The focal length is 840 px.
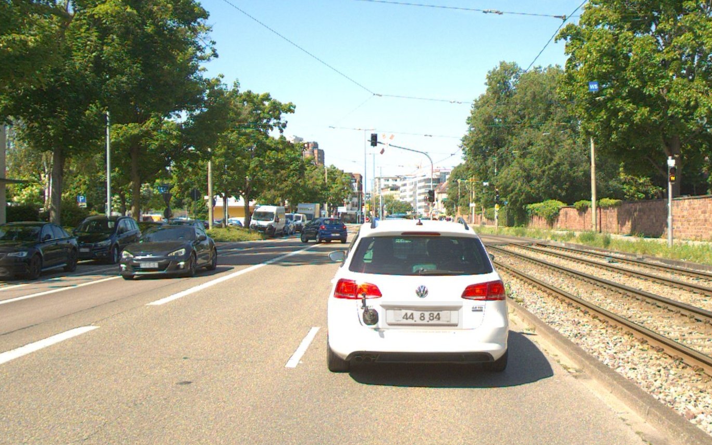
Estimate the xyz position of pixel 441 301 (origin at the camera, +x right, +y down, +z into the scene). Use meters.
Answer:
(0.71, 0.63, 7.00)

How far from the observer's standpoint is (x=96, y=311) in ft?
44.5

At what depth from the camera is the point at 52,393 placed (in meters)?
7.22

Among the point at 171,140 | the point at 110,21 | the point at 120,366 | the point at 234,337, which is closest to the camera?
the point at 120,366

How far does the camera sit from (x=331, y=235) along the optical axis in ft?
156

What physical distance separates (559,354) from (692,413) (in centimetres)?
308

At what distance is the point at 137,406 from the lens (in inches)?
267

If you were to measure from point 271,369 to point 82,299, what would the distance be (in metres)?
8.53

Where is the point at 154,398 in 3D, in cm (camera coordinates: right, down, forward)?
(-165, 138, 704)

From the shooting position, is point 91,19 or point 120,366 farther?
point 91,19

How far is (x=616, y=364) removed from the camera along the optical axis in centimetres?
817

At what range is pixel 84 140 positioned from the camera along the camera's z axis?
32.8 meters

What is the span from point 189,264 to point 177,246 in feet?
1.82

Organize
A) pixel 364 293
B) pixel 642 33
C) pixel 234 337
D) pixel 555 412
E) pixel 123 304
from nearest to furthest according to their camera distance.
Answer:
pixel 555 412
pixel 364 293
pixel 234 337
pixel 123 304
pixel 642 33

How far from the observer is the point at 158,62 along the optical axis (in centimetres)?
3428

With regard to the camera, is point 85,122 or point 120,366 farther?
point 85,122

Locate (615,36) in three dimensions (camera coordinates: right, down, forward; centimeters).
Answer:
(1319, -902, 4188)

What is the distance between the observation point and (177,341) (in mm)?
10124

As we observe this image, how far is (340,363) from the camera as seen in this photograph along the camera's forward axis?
25.2 feet

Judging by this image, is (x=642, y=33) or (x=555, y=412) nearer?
(x=555, y=412)

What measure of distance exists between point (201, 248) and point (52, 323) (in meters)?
11.9

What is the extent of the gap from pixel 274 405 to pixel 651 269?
748 inches

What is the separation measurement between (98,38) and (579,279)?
2223cm
